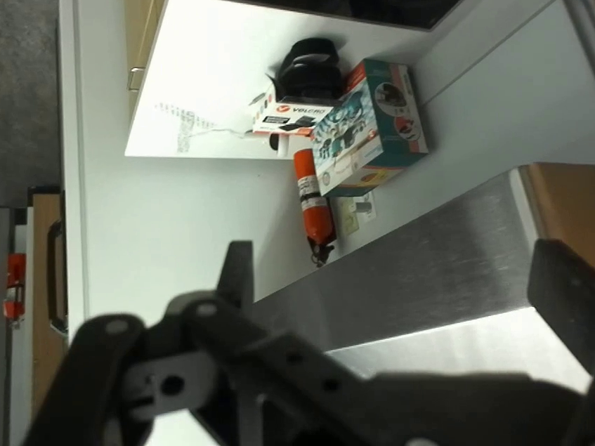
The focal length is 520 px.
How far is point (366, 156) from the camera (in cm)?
123.9
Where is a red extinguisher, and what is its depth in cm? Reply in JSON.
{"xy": [315, 208], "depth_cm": 167.8}
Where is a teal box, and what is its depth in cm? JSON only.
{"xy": [368, 145], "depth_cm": 122.7}
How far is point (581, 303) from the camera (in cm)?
13.1
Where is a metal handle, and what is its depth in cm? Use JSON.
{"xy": [56, 320], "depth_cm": 160.4}
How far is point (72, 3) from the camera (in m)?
1.810
